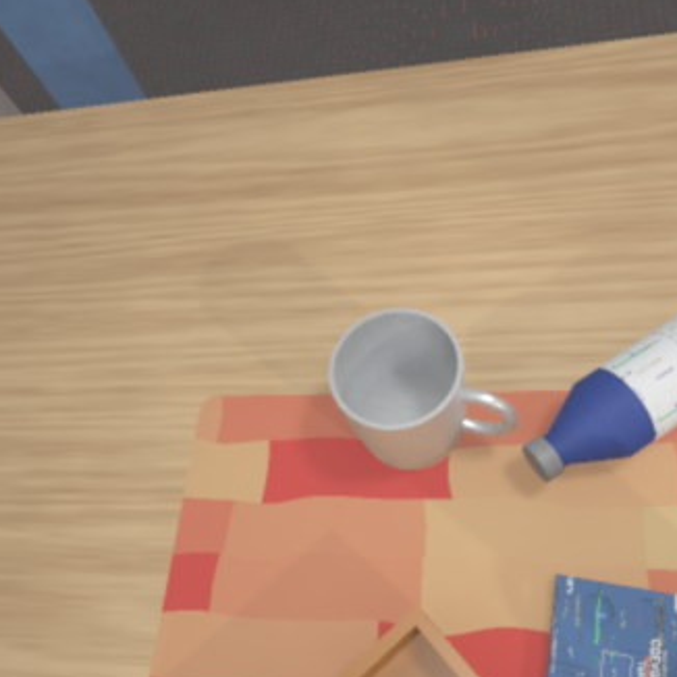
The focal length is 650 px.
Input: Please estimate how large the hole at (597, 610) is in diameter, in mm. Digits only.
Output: 20
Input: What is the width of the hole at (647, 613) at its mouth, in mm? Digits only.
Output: 18
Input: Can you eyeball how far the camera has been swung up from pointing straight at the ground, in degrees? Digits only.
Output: 32
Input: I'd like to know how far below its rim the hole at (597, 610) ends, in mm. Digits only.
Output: 4
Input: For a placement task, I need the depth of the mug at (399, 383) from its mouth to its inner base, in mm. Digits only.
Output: 87
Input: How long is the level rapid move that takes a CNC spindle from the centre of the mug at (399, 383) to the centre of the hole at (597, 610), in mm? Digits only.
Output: 189
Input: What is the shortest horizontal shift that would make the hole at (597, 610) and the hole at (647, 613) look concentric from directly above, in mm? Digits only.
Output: 31
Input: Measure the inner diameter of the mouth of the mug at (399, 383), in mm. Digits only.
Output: 84
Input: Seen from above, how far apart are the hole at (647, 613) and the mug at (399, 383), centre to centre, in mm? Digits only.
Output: 211
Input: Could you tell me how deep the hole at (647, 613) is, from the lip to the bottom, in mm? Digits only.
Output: 3
